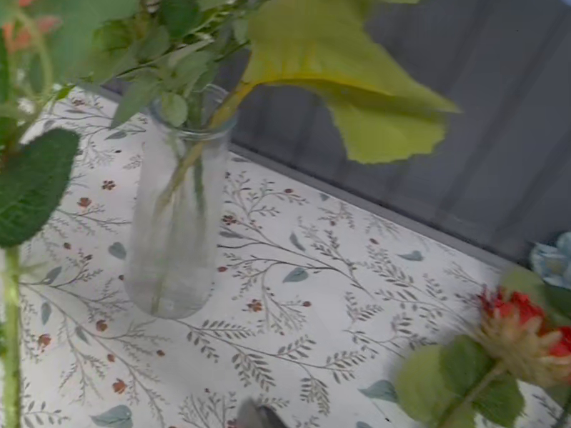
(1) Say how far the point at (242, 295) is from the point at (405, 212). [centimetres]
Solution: around 26.0 cm
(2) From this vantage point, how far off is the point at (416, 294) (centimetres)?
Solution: around 56.4 cm
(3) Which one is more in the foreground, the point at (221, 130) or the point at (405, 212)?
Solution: the point at (221, 130)
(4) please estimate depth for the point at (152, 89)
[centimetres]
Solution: around 27.5 cm
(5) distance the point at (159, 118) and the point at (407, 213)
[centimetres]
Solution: around 40.8 cm
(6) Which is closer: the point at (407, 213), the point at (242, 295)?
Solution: the point at (242, 295)
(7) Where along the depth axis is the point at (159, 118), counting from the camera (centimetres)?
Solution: around 33.2 cm
